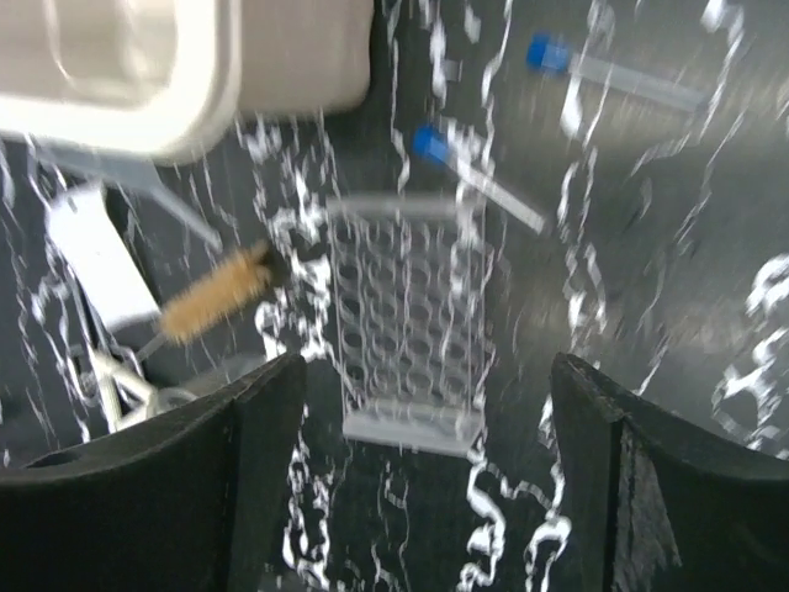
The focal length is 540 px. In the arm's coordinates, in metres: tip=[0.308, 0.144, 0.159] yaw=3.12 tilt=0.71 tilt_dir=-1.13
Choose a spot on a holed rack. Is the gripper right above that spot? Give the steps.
Holed rack: pixel (411, 327)
Going straight down, the gripper lands at: (532, 270)
Offset right in the picture ≈ -0.071 m
Offset up in the picture ≈ -0.039 m
Picture right, in the arm's axes = (cos(yaw), sin(yaw)) = (cos(3.12), sin(3.12)) = (-1.000, 0.022)
Picture up, in the arm's axes = (-sin(yaw), cos(yaw)) = (-0.022, -1.000)
Move = offset right * picture right + offset up * picture up = -0.071 * (-1.000, 0.022) + (-0.039) * (-0.022, -1.000) = (0.072, 0.037) m
Goal = tip + move = (0.308, 0.144) + (0.072, 0.037) = (0.380, 0.181) m
Length of the move = sqrt(0.072^2 + 0.037^2) = 0.081 m
Lined up (within 0.02 m)? 0.081 >= 0.02, so no
